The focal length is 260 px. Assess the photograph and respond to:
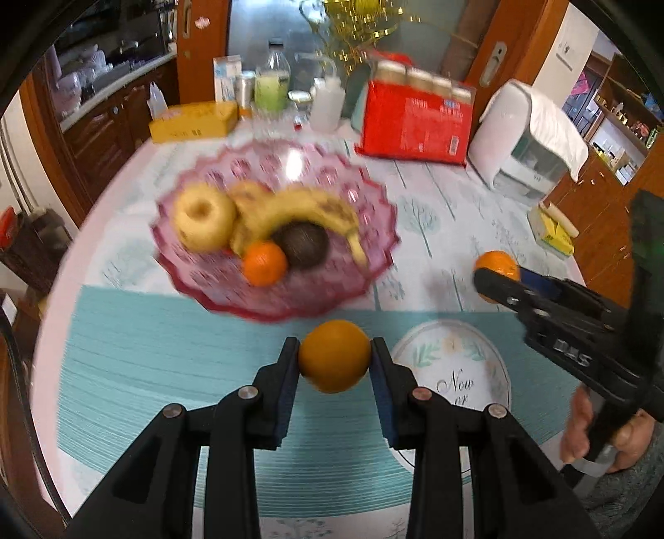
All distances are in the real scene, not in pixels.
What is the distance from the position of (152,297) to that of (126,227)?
143 mm

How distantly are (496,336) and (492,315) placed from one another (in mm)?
33

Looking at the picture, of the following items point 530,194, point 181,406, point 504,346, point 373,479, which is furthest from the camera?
point 530,194

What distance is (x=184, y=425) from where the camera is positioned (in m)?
0.063

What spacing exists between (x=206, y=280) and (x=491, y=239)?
47.4 centimetres

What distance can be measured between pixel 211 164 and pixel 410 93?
373 mm

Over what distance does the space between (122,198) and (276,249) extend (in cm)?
32.5

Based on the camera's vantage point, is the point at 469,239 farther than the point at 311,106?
No

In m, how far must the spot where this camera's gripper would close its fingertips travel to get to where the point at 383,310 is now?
0.178

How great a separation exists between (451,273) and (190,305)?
350mm

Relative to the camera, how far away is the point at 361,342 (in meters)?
0.111

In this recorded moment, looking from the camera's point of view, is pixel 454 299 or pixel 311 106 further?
pixel 311 106

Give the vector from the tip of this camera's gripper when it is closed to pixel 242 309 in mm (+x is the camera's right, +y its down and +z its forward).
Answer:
(-70, -12, 63)

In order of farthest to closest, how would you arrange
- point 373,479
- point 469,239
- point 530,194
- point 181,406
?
1. point 530,194
2. point 469,239
3. point 373,479
4. point 181,406

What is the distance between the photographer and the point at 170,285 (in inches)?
10.22

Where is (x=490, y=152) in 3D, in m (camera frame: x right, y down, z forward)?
(0.387, -0.311, 0.473)

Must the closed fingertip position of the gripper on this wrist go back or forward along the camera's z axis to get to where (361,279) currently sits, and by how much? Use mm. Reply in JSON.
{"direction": "forward", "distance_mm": 104}

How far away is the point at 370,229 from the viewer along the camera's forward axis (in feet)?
0.965

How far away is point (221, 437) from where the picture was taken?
0.057 metres

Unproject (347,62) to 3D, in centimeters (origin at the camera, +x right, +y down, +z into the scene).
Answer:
(3.9, -52.0, 44.1)

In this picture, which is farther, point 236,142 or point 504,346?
point 236,142

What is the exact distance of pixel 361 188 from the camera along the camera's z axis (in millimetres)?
320

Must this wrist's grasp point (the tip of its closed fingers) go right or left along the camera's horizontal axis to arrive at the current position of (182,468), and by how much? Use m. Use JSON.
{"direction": "left", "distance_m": 0.043}

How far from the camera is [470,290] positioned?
0.341m

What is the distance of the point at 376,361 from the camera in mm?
103

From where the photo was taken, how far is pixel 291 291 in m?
0.253

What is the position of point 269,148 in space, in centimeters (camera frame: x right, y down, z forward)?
(-8.8, -19.2, 32.6)
